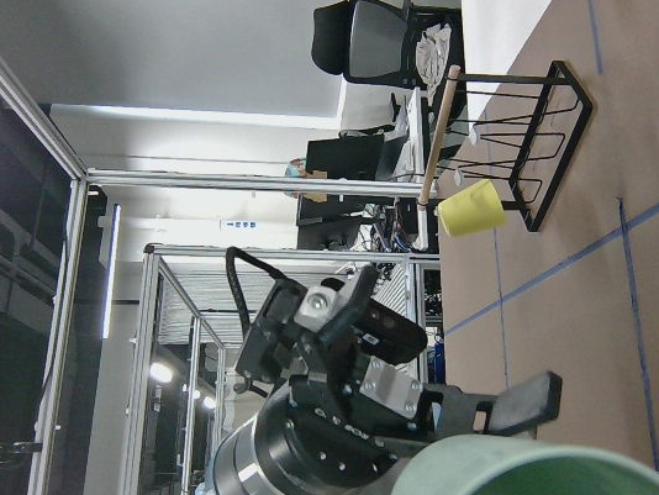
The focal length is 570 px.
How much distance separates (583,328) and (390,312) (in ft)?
1.609

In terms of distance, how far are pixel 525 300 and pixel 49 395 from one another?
3.457 ft

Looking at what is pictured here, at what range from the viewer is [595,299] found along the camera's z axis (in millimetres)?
711

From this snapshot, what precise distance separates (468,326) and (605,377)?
541mm

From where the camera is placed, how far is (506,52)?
130.9 centimetres

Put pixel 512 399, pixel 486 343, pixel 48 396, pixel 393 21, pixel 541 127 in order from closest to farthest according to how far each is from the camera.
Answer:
pixel 512 399, pixel 541 127, pixel 486 343, pixel 48 396, pixel 393 21

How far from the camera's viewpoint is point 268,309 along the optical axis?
34.7 centimetres

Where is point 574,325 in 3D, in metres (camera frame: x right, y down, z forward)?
(0.333, 0.106, 0.764)

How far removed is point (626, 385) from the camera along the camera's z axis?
2.098ft

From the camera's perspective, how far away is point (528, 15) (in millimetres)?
1191

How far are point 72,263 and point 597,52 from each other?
1.207m

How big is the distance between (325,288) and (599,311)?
1.686ft

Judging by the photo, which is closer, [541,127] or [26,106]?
[541,127]

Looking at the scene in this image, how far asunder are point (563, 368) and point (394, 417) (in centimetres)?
53.4

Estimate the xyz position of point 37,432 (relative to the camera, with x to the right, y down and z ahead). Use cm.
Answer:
(-64.8, 41.2, 127.8)

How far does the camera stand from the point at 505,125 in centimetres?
103.9

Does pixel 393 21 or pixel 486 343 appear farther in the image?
pixel 393 21

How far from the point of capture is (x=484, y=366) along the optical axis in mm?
1119

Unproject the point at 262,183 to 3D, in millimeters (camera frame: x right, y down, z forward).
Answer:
(-172, -164, 1474)

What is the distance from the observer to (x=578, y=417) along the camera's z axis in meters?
0.746

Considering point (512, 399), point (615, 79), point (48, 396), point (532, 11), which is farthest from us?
point (48, 396)

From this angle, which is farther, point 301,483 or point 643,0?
point 643,0

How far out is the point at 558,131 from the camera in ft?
2.694
